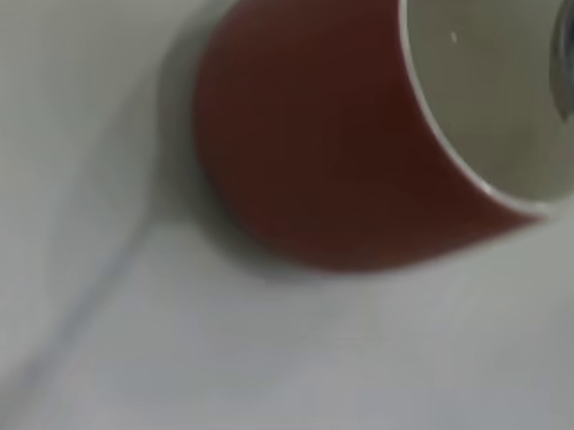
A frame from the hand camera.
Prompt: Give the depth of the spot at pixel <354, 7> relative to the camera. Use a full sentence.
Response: From where the picture was taken, the spot at pixel <354, 7> is about 25.6 cm away.

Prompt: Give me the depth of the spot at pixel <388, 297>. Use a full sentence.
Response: In camera coordinates, the spot at pixel <388, 297> has a depth of 35.3 cm.

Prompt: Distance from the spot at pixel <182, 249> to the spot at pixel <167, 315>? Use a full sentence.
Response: Measured in 3D, the distance from the spot at pixel <167, 315> to the spot at pixel <182, 249> is 1.9 cm.

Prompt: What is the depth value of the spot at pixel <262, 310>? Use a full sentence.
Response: The spot at pixel <262, 310> appears at a camera distance of 32.2 cm.

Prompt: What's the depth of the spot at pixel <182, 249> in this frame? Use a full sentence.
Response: The depth of the spot at pixel <182, 249> is 30.8 cm.

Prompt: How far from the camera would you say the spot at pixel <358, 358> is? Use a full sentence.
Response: The spot at pixel <358, 358> sits 34.1 cm from the camera.

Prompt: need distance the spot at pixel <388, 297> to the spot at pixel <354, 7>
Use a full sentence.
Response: The 3D distance between the spot at pixel <388, 297> and the spot at pixel <354, 7> comes to 12.5 cm.

